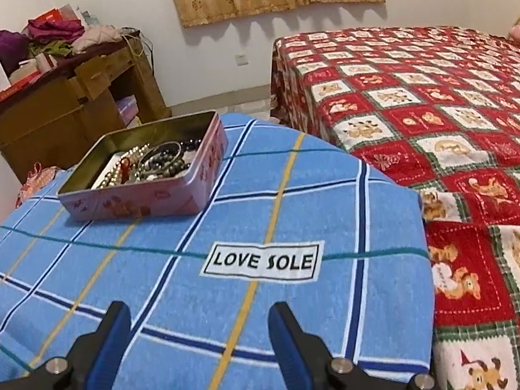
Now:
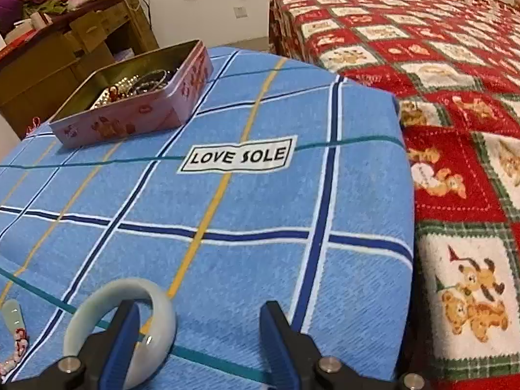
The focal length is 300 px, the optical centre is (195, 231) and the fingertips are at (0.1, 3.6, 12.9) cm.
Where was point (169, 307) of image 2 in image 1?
out of view
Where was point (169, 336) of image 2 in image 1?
out of view
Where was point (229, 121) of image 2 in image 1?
[251, 216]
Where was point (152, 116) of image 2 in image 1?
[170, 202]
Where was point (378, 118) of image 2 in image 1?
[406, 226]
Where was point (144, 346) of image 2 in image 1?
out of view
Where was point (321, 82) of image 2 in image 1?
[346, 174]
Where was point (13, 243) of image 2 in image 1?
[24, 326]
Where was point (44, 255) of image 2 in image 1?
[60, 348]
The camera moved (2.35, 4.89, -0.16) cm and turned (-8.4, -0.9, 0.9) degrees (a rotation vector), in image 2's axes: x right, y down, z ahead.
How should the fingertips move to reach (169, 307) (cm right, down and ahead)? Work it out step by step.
Match in image 1: out of view, so can't triangulate
Depth by eye ≈ 15.5 cm
Right of the camera = (x - centre x) * depth / focal length = (169 - 195) * 15.5 / 300 = -1.3 cm
Down from the camera = (y - centre y) * depth / focal length = (307 - 231) * 15.5 / 300 = 3.9 cm
Offset = (right, down, depth) - fingertips = (-1.3, 3.9, 15.5) - (0.1, 3.6, 12.9) = (-1.4, 0.3, 2.6) cm
If I closed now, would that point be between the fingertips? no
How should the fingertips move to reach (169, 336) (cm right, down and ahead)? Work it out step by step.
Match in image 1: out of view, so can't triangulate
Depth by eye ≈ 14.4 cm
Right of the camera ≈ -1.3 cm
Down from the camera ≈ 5.3 cm
Offset = (right, down, depth) - fingertips = (-1.3, 5.3, 14.4) - (0.1, 3.6, 12.9) = (-1.4, 1.7, 1.5) cm
If I closed now, would that point be between the fingertips? no
